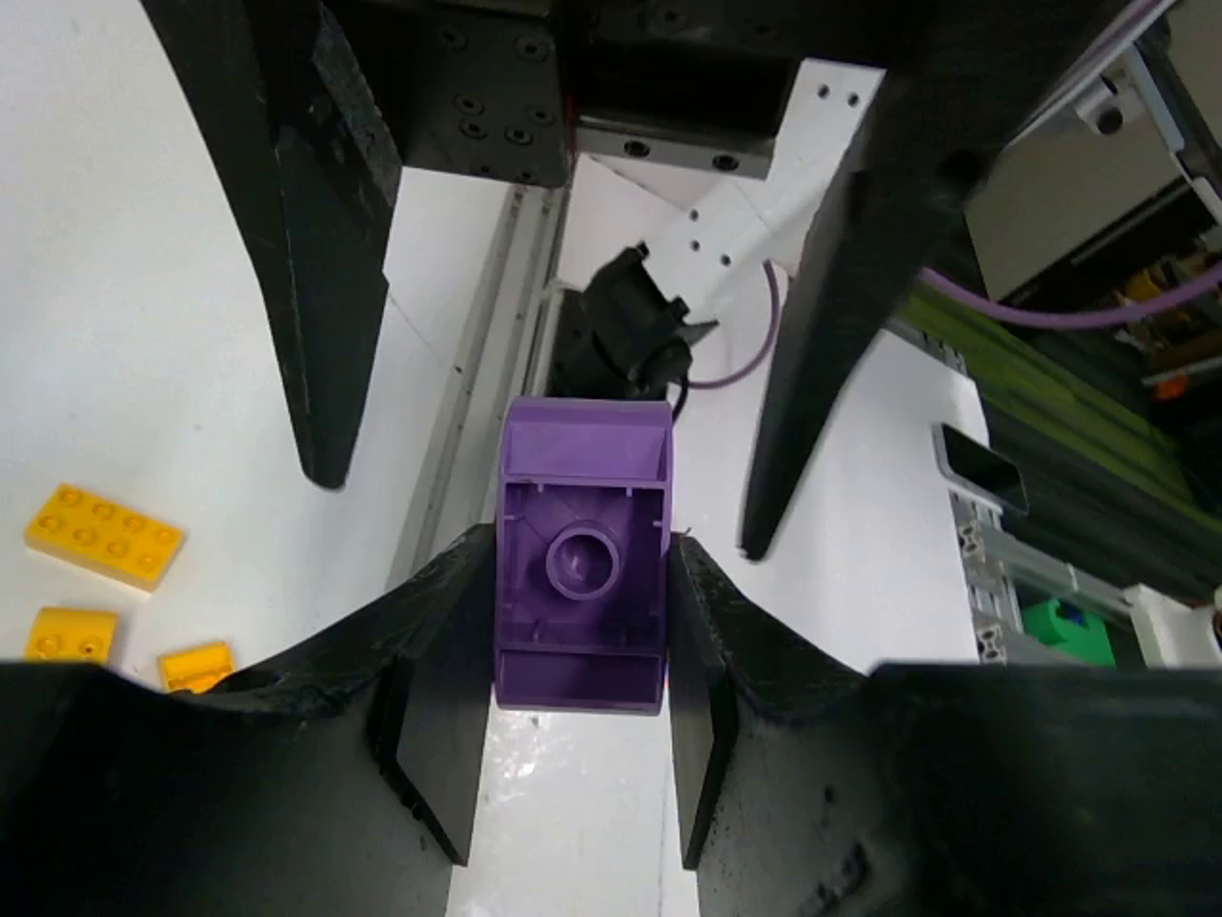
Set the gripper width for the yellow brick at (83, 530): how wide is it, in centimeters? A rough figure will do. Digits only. 3
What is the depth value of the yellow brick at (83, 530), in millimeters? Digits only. 377
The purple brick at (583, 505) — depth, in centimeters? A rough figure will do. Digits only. 14
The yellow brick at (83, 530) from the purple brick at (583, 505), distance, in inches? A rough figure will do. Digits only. 14
